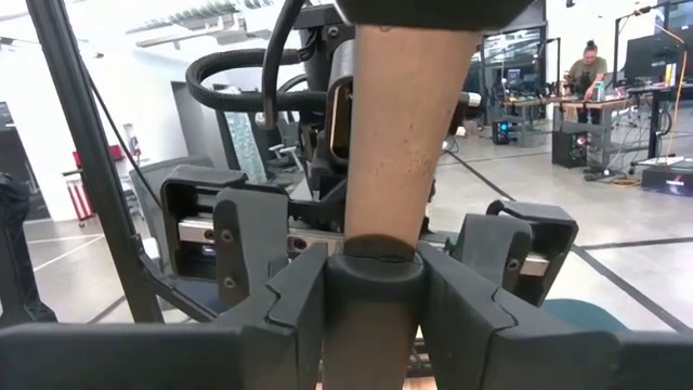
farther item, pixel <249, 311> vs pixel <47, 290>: pixel <47, 290>
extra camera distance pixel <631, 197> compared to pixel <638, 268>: 1.1 m
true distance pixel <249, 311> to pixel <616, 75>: 5.8 m
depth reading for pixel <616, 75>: 4.4 m
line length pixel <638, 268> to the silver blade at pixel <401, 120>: 3.0 m
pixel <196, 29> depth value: 5.3 m
